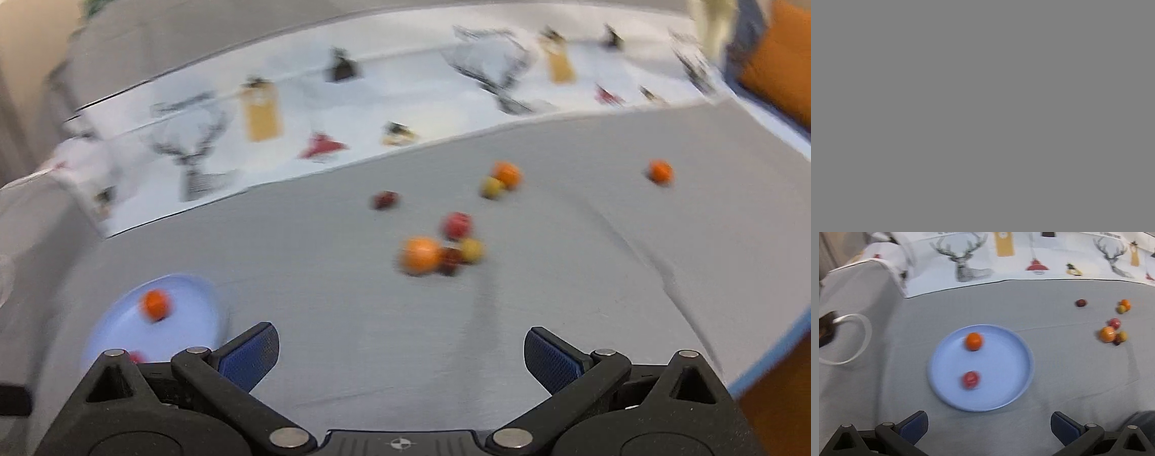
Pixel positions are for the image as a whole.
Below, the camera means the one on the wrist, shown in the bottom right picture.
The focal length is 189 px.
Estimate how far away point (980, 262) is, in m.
0.571
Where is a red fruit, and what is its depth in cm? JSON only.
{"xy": [970, 379], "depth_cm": 33.8}
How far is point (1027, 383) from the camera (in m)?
0.336
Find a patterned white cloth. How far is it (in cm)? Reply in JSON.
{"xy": [1021, 253], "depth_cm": 57.1}
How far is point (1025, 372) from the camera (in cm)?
35.9
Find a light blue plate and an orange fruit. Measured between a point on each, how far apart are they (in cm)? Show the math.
Light blue plate: at (1004, 360), depth ≈ 38.2 cm
Orange fruit: at (974, 341), depth ≈ 38.6 cm
Offset in the image plane ≈ 7.3 cm
Depth offset = 38.6 - 38.2 = 0.4 cm
Total distance = √(offset in the image plane² + depth offset²) = √(7.3² + 0.4²) = 7.3 cm
